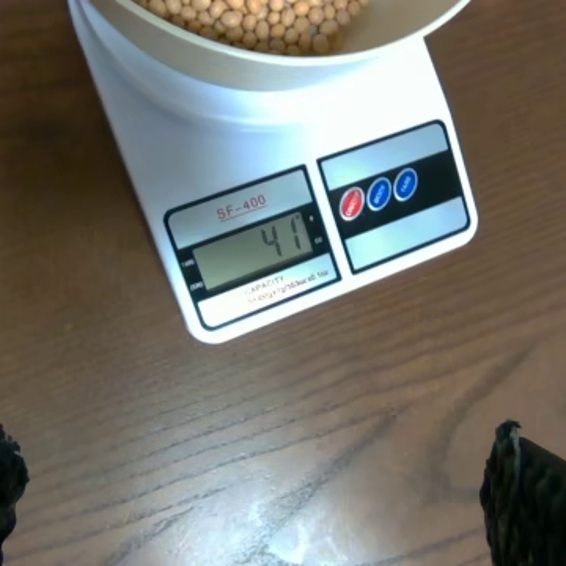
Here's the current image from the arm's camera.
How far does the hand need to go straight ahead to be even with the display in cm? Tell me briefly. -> I'd say 14.0 centimetres.
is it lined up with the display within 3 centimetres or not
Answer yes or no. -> yes
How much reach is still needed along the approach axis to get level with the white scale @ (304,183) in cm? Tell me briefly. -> The white scale: 15.4 centimetres.
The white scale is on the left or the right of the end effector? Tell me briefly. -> Right.
